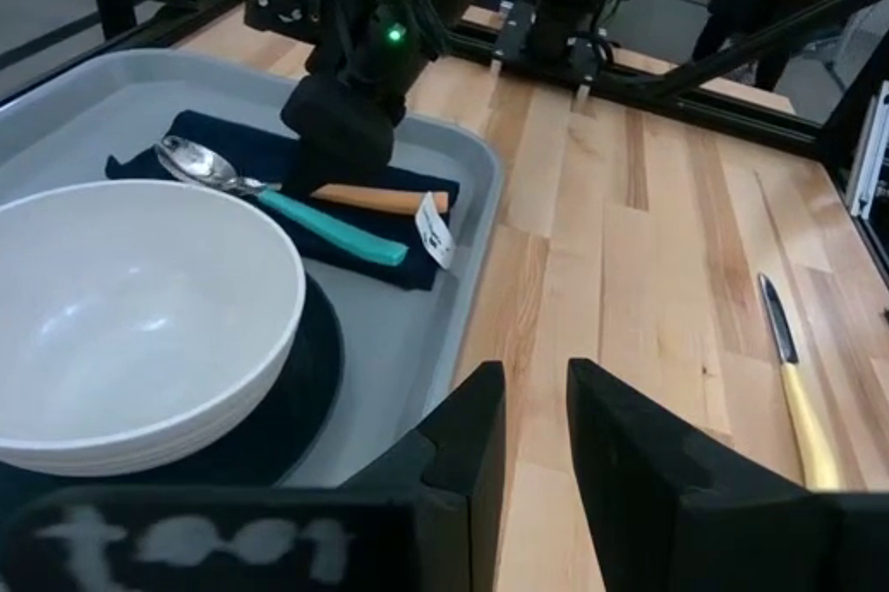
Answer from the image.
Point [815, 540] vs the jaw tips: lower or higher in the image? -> Lower
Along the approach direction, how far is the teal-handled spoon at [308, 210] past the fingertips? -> Approx. 28.1 centimetres
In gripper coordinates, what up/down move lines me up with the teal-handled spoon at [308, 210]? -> Down 2.5 centimetres
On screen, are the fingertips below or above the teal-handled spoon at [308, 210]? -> Below
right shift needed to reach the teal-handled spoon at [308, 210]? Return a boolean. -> False
